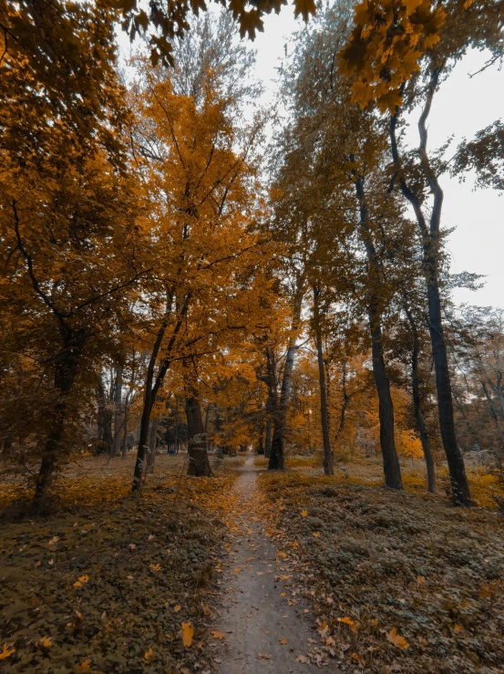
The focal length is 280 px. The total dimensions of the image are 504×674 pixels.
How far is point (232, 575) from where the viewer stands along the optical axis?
4.15 m

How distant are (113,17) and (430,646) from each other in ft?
22.6

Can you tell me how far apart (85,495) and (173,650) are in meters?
4.50

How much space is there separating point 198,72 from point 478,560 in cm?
1421

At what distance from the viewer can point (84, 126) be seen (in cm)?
313

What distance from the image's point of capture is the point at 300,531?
17.4 feet

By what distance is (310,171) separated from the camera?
6422 mm

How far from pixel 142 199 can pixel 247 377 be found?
5640mm

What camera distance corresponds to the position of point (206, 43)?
975 centimetres

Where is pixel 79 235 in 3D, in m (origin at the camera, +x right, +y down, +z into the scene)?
(-3.09, -1.82, 5.10)

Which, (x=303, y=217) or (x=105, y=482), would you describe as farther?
(x=105, y=482)

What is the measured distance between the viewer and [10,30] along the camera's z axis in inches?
94.0

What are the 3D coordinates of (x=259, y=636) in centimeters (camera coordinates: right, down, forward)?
(8, 308, 292)

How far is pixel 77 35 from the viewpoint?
2.88 m

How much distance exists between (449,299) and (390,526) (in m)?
8.32

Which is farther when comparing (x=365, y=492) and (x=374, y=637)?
(x=365, y=492)

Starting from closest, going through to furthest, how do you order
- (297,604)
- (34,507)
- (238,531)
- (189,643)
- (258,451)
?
(189,643) → (297,604) → (34,507) → (238,531) → (258,451)

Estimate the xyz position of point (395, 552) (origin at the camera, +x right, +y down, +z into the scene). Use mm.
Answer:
(2104, 3163, 4176)

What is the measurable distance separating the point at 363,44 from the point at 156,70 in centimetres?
1044

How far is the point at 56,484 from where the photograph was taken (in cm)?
538

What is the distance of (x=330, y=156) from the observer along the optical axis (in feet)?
17.2

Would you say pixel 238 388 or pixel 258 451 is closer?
pixel 238 388

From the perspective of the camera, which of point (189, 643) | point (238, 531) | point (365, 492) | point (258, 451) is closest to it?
point (189, 643)
